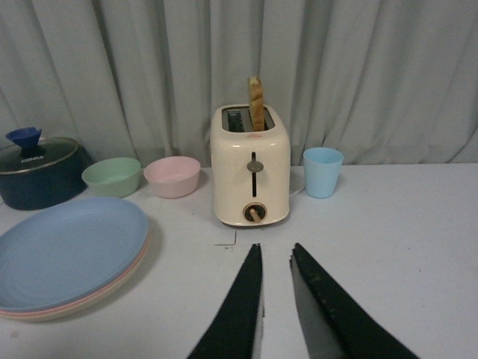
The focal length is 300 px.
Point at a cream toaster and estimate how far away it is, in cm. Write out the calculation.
Pixel: (249, 160)
Opposite edges: (211, 164), (289, 164)
Apparent size = 289 − 211 = 78 px
Actual size ≈ 12.4 cm
Distance from the camera = focal length × actual size ÷ apparent size = 300 × 12.4 ÷ 78 = 47.7 cm
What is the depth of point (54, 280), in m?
0.422
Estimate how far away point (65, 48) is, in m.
0.547
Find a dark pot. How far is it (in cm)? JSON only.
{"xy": [40, 176], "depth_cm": 56.3}
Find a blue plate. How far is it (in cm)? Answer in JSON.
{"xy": [70, 250], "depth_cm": 47.6}
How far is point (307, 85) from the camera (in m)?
0.606
